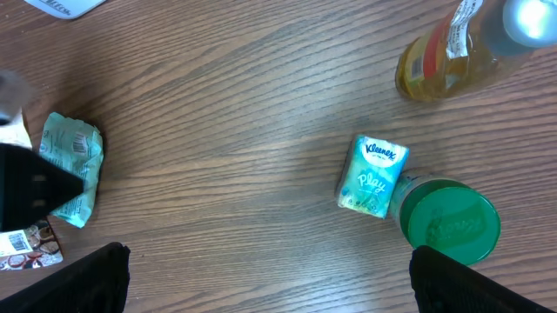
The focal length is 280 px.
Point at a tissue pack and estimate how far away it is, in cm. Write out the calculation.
Location: (376, 159)
Edges: (359, 211), (382, 140)
Span in the image = √((382 - 359)² + (211 - 140)²) = 75 px
Actual span ≈ 7.3 cm
Distance = focal length × actual span / span in the image = 280 × 7.3 / 75 = 27.3 cm
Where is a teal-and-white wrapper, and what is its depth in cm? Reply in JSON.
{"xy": [72, 139], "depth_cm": 33.2}
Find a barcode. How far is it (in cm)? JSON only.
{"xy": [16, 238], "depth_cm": 35.4}
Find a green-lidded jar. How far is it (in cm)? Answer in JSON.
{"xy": [446, 216], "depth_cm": 21.4}
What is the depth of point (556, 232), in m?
0.27
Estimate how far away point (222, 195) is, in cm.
33.0
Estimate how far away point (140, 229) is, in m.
0.35
